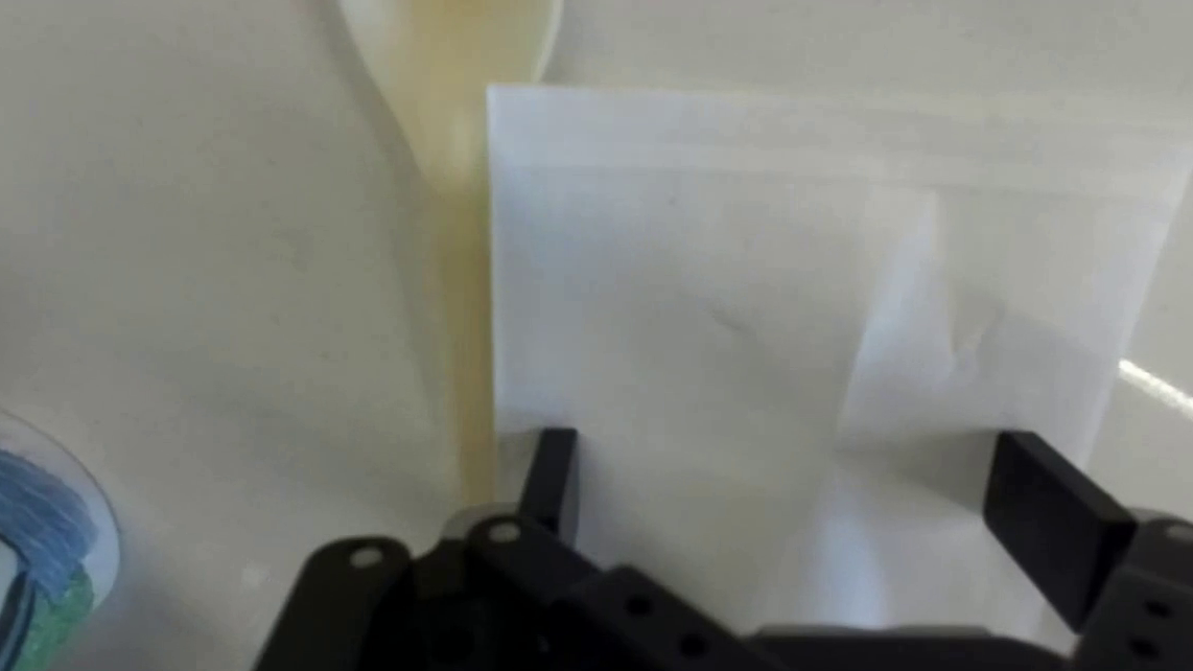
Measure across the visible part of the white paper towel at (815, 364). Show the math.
True span ≈ 12.0 cm
Opposite edges: (496, 351), (1113, 377)
Span in pixels = √((1113 - 496)² + (377 - 351)²) = 618 px
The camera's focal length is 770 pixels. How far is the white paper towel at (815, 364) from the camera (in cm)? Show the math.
Distance = focal length × true span / span in pixels = 770 × 12.0 / 618 = 15.0 cm
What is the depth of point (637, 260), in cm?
14.2
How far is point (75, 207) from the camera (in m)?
0.145
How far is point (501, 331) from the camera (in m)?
0.147
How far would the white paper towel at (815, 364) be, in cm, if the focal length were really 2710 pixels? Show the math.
Distance = focal length × true span / span in pixels = 2710 × 12.0 / 618 = 52.6 cm
